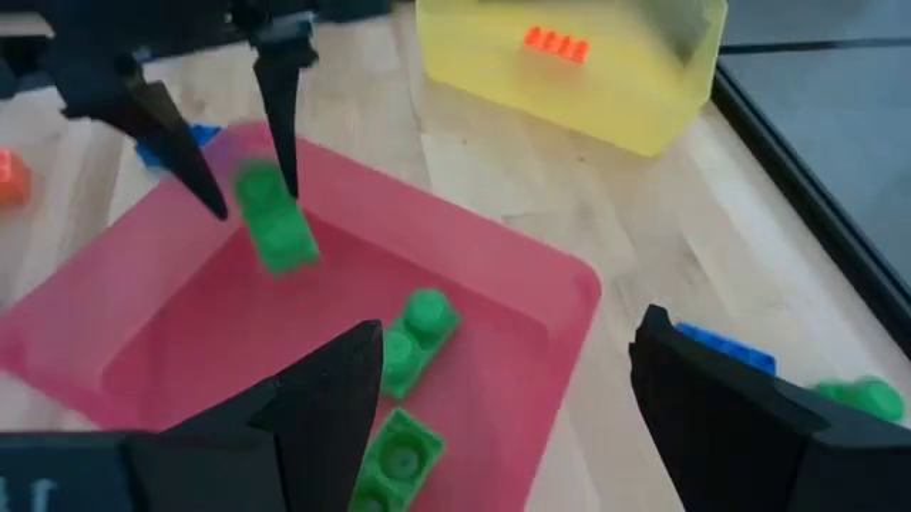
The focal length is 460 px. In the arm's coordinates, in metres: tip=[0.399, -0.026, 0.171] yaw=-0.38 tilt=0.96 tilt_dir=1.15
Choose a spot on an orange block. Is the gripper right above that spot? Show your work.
Orange block: pixel (14, 169)
Spot straight below the gripper: (456, 471)
Error right in the picture ≈ -0.318 m
Error up in the picture ≈ 0.186 m
Picture right, in the arm's axes = (cos(yaw), sin(yaw)) = (cos(-0.38), sin(-0.38)) = (0.929, -0.371)
Picture up, in the arm's axes = (-sin(yaw), cos(yaw)) = (0.371, 0.929)
Move = error right × picture right + error up × picture up = -0.318 × (0.929, -0.371) + 0.186 × (0.371, 0.929) = (-0.226, 0.291) m
Target = tip + move = (0.399, -0.026) + (-0.226, 0.291) = (0.173, 0.265) m
Distance to move = √((-0.226)² + 0.291²) = 0.368 m
Lined up (within 0.02 m)? 0.368 ≥ 0.02, so no
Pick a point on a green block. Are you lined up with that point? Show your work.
Green block: pixel (419, 332)
Spot straight below the gripper: (456, 471)
Error right in the picture ≈ -0.024 m
Error up in the picture ≈ 0.068 m
Picture right, in the arm's axes = (cos(yaw), sin(yaw)) = (cos(-0.38), sin(-0.38)) = (0.929, -0.371)
Picture up, in the arm's axes = (-sin(yaw), cos(yaw)) = (0.371, 0.929)
Move = error right × picture right + error up × picture up = -0.024 × (0.929, -0.371) + 0.068 × (0.371, 0.929) = (0.003, 0.072) m
Target = tip + move = (0.399, -0.026) + (0.003, 0.072) = (0.402, 0.046) m
Distance to move = √(0.003² + 0.072²) = 0.072 m
Lined up (within 0.02 m)? 0.072 ≥ 0.02, so no
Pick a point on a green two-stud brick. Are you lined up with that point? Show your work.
Green two-stud brick: pixel (274, 218)
Spot straight below the gripper: (456, 471)
Error right in the picture ≈ -0.116 m
Error up in the picture ≈ 0.130 m
Picture right, in the arm's axes = (cos(yaw), sin(yaw)) = (cos(-0.38), sin(-0.38)) = (0.929, -0.371)
Picture up, in the arm's axes = (-sin(yaw), cos(yaw)) = (0.371, 0.929)
Move = error right × picture right + error up × picture up = -0.116 × (0.929, -0.371) + 0.130 × (0.371, 0.929) = (-0.060, 0.164) m
Target = tip + move = (0.399, -0.026) + (-0.060, 0.164) = (0.339, 0.138) m
Distance to move = √((-0.060)² + 0.164²) = 0.175 m
Lined up (within 0.02 m)? 0.175 ≥ 0.02, so no
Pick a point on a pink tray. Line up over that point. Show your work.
Pink tray: pixel (160, 324)
Spot straight below the gripper: (456, 471)
Error right in the picture ≈ -0.187 m
Error up in the picture ≈ 0.079 m
Picture right, in the arm's axes = (cos(yaw), sin(yaw)) = (cos(-0.38), sin(-0.38)) = (0.929, -0.371)
Picture up, in the arm's axes = (-sin(yaw), cos(yaw)) = (0.371, 0.929)
Move = error right × picture right + error up × picture up = -0.187 × (0.929, -0.371) + 0.079 × (0.371, 0.929) = (-0.144, 0.143) m
Target = tip + move = (0.399, -0.026) + (-0.144, 0.143) = (0.255, 0.117) m
Distance to move = √((-0.144)² + 0.143²) = 0.203 m
Lined up before the move (within 0.02 m)? 0.203 ≥ 0.02, so no
